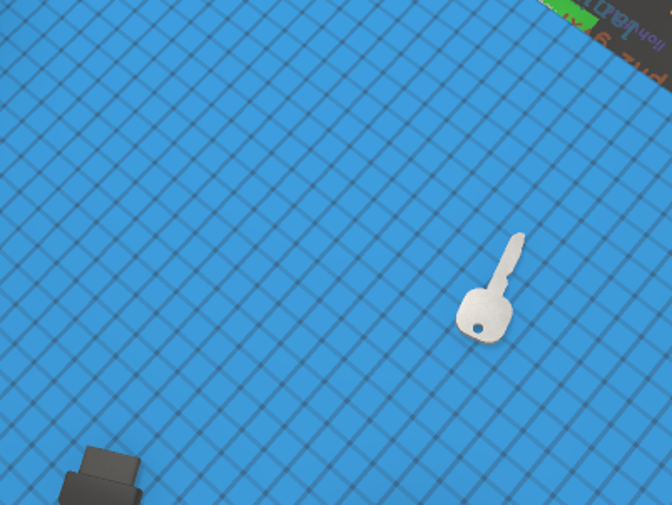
Which is farther away in this picture, the plug at (102,490) or the spot at (234,59)?
The spot at (234,59)
what is distance between the spot at (440,116) and the spot at (504,56)
4 cm
What's the depth of the key at (490,300) in this frame?
37 cm
What's the straight distance from the plug at (102,490) over to the key at (490,300)?
16 cm
At what distance from the camera does the spot at (440,116) appear?
40 cm
Between the spot at (490,492) and the spot at (234,59), how far is it?
21 cm
The spot at (263,77) is how far from the camera?
41 cm
